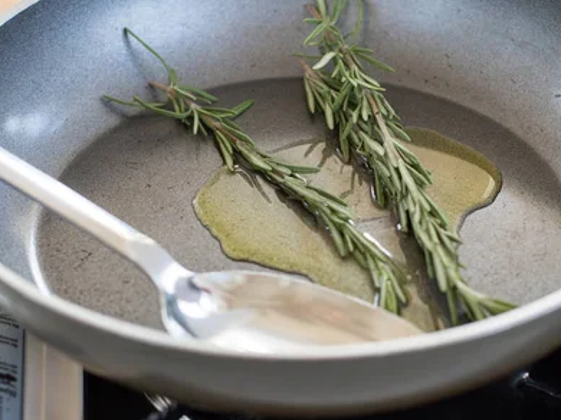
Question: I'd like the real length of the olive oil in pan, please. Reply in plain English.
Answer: The span of the olive oil in pan along its longest direction is 4.3 in.

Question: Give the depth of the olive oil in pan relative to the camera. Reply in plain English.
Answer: The olive oil in pan is at a depth of 20.7 in.

